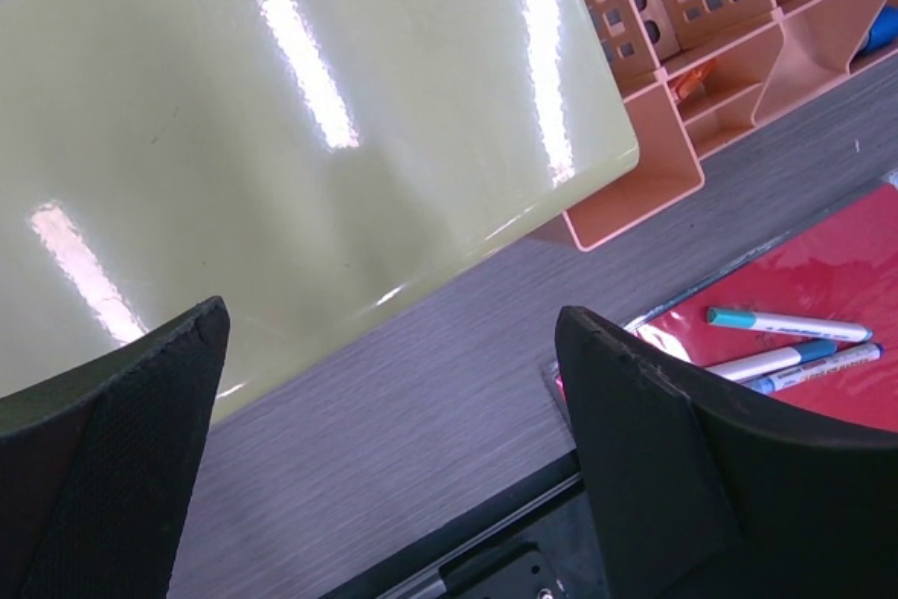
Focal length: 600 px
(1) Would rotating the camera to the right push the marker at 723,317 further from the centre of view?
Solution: no
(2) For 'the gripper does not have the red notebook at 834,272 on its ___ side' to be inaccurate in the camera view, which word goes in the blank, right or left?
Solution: right
